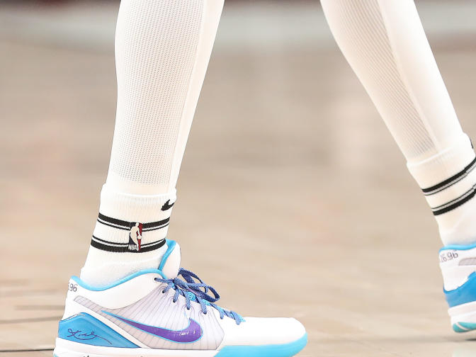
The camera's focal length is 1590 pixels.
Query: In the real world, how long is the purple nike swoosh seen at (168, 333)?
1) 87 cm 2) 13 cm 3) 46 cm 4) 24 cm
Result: 2
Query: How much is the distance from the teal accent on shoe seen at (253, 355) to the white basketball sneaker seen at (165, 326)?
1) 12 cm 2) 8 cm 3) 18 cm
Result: 1
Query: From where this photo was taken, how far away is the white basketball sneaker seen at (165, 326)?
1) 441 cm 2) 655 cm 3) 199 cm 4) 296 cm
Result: 3
